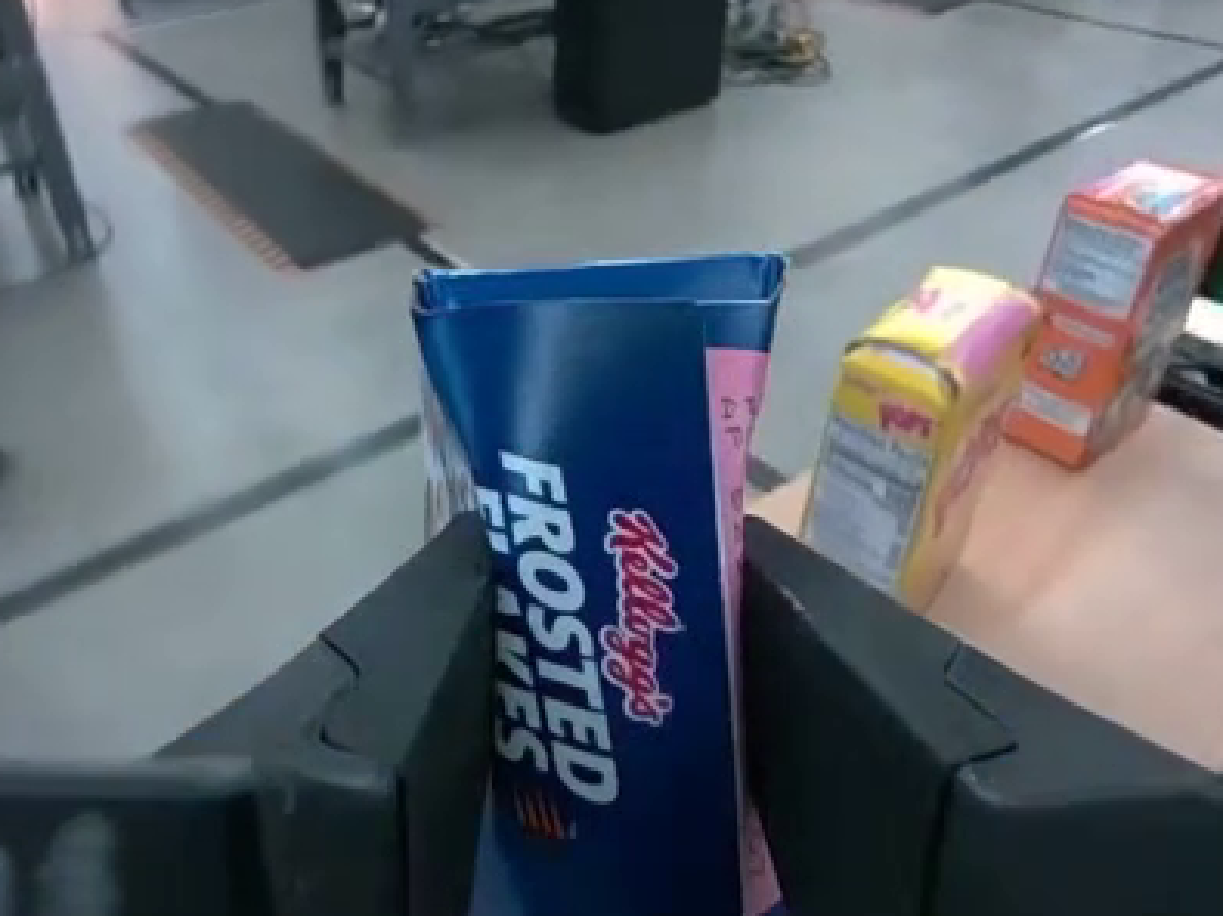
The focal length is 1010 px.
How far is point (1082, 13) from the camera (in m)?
4.75
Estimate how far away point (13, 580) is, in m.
1.80
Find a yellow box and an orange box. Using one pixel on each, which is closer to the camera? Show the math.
Yellow box: at (933, 366), depth ≈ 29.9 cm
Orange box: at (1137, 227), depth ≈ 38.7 cm
Compare the depths: 29.9 < 38.7
Answer: yellow box
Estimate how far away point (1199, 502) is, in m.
0.43
